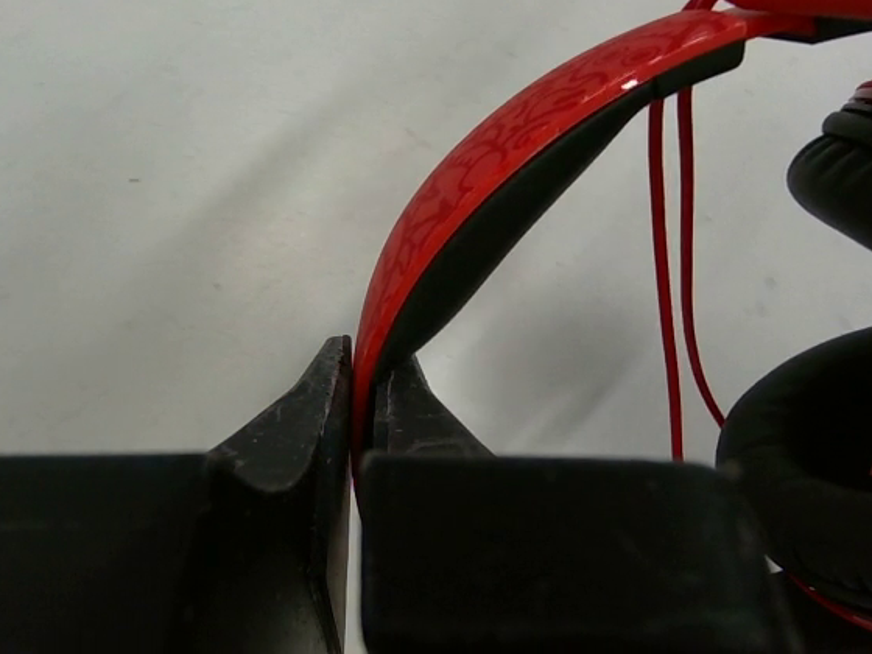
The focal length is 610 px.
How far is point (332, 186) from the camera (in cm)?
28.1
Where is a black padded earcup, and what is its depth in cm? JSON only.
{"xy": [847, 175], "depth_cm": 12.1}
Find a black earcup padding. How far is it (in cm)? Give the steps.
Pixel: (805, 436)
Edge pixels: (810, 349), (810, 583)
Size in the image = 583 - 349 = 234 px
Actual size ~ 6.1 cm
Depth = focal length * actual size / size in the image = 610 * 6.1 / 234 = 15.9 cm
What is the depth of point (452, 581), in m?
0.031
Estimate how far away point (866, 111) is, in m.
0.122
